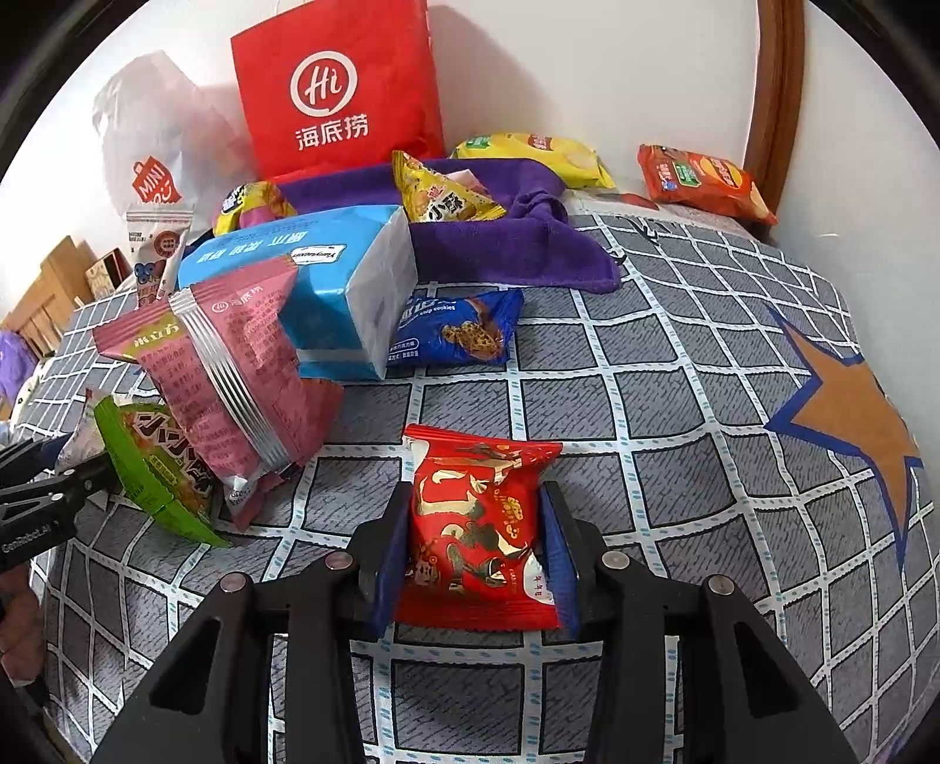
Q: Before I go further, how long is the blue cookie packet near (468, 329)?
1. 5.5 cm
2. 9.2 cm
A: 1.
Q: I need the actual distance from the yellow bag near (579, 166) to the red snack packet near (474, 571), not the on-screen one.
1. 40.2 cm
2. 78.2 cm
3. 151.9 cm
A: 1.
Q: Who's farther from the camera here, the yellow bag near (579, 166) or the red snack packet near (474, 571)?
1. the red snack packet
2. the yellow bag
A: 2.
